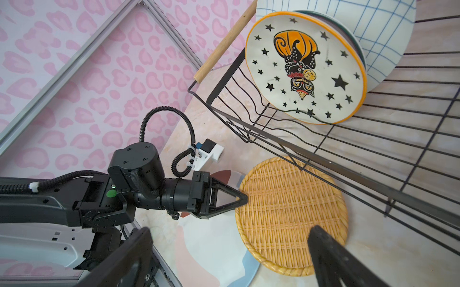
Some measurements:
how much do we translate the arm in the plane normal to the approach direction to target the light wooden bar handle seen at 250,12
Right: 49 millimetres and up: 167 millimetres.

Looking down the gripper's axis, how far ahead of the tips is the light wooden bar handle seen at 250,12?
358 millimetres.

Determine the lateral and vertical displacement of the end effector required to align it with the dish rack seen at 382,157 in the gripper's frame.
Right: 242 millimetres and down: 41 millimetres.

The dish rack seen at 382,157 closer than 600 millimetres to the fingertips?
Yep.

